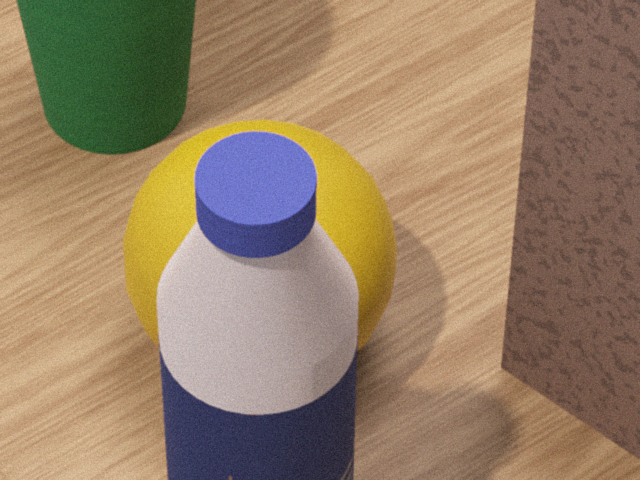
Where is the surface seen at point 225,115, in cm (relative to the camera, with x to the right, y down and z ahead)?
(-3.1, -4.0, 91.6)

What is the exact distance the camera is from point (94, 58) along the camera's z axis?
0.863m

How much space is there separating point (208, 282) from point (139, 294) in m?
0.111

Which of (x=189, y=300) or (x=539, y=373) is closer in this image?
(x=189, y=300)

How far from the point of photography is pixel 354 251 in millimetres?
803

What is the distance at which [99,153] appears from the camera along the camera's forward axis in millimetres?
905

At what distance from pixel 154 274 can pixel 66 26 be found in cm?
9.2

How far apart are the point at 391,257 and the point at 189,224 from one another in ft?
0.205

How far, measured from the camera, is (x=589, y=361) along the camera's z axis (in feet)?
2.682

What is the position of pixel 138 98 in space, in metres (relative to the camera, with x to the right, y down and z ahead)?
(-0.057, -0.044, 0.883)

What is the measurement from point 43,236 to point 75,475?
3.58 inches

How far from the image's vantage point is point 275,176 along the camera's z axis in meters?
0.694

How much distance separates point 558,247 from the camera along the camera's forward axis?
0.792m

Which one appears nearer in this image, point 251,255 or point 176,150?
point 251,255

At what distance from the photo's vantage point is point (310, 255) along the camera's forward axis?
0.706 metres

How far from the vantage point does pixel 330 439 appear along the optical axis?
750 mm

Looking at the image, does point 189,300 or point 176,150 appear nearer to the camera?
point 189,300

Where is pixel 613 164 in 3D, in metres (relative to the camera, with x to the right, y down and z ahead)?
(0.078, -0.020, 0.750)

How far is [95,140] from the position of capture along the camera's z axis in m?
0.899

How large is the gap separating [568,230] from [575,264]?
0.013 m

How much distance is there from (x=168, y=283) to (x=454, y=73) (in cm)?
23.0
